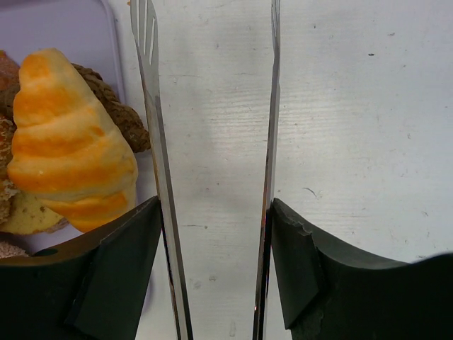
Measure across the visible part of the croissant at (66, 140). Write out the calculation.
Physical size ~ 7.1 cm
Edges: (10, 179), (107, 113)
Size in pixels = sqrt((107 - 10)**2 + (179 - 113)**2) = 117 px
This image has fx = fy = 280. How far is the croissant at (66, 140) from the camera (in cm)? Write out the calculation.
Depth = focal length * physical size / size in pixels = 280 * 7.1 / 117 = 17.0 cm
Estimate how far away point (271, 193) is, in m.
0.240
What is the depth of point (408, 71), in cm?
22.2
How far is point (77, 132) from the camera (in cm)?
16.2
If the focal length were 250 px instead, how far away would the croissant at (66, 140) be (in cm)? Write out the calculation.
Depth = focal length * physical size / size in pixels = 250 * 7.1 / 117 = 15.2 cm
